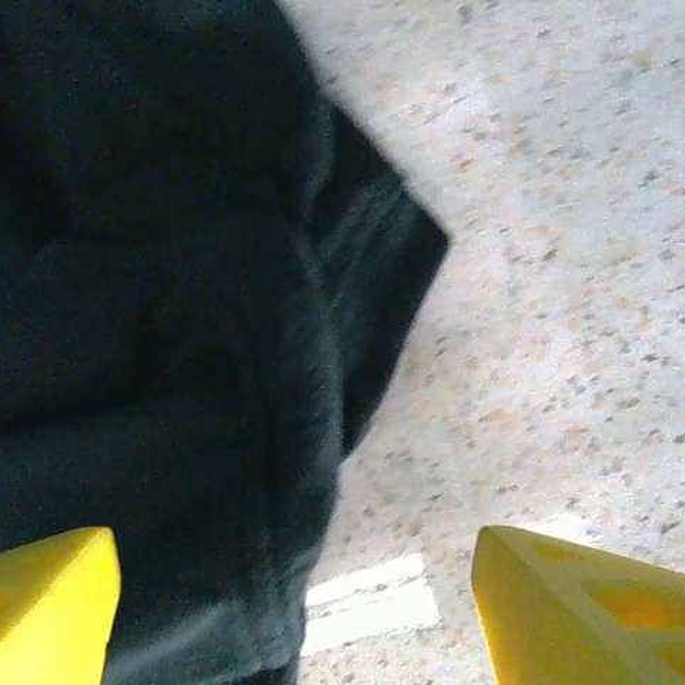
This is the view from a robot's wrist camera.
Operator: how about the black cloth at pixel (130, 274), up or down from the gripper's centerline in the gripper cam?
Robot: up
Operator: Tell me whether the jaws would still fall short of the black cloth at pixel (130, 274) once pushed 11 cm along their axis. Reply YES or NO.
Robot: NO
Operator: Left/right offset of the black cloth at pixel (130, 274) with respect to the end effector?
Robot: 4.3 cm left
